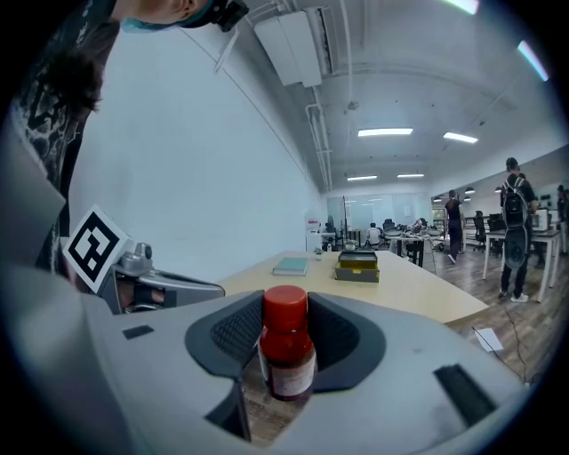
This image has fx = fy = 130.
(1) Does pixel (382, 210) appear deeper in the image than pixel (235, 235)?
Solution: Yes.
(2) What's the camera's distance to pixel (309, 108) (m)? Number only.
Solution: 1.82
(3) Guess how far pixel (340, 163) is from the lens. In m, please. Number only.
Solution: 5.21
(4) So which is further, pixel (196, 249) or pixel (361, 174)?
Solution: pixel (361, 174)
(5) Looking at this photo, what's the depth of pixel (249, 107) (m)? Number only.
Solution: 0.97
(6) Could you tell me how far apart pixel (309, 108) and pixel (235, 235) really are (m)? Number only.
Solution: 2.37
